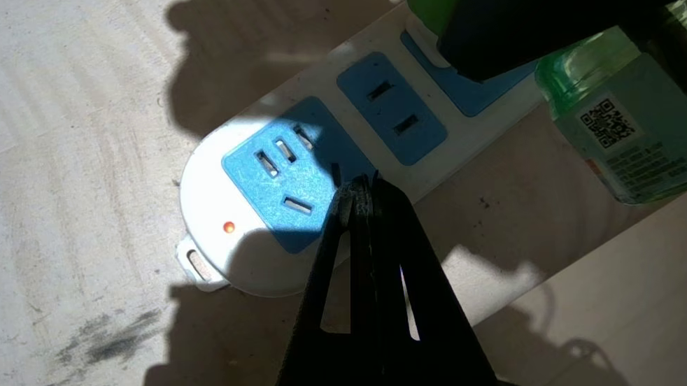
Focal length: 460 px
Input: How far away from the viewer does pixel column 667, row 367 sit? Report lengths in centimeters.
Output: 89 cm.
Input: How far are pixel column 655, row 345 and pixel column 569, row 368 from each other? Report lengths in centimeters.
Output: 18 cm.
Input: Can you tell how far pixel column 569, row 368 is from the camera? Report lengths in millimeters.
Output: 874 mm.
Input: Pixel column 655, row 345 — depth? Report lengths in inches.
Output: 35 in.
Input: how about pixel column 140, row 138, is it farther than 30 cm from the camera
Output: No.
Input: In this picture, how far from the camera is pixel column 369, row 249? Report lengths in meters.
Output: 0.10 m.
